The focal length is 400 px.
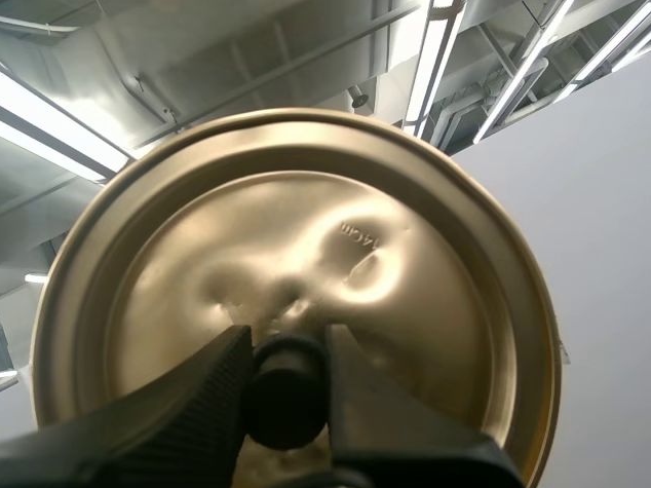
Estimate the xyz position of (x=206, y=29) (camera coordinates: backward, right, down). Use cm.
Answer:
(-178.2, -53.3, -96.6)

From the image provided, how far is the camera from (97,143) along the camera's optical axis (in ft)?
3.98

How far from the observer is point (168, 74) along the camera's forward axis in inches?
76.14

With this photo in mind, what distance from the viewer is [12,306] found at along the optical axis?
3.00 meters

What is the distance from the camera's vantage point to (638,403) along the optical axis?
47.0 cm

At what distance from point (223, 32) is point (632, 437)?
78.35 inches

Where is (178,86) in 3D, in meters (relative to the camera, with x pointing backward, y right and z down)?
(-2.020, -0.748, -0.799)

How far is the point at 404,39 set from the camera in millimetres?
2196

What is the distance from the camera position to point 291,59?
82.38 inches

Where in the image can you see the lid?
(305,223)

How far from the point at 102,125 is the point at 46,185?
1.730 feet

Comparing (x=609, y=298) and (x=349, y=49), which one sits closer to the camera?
(x=609, y=298)

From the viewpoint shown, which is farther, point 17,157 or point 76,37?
point 17,157

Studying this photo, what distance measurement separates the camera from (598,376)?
49.3 cm

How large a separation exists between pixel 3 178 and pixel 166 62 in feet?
3.59

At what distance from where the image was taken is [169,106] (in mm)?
2108

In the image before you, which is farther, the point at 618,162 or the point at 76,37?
the point at 76,37

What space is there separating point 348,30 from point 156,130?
117.9 centimetres
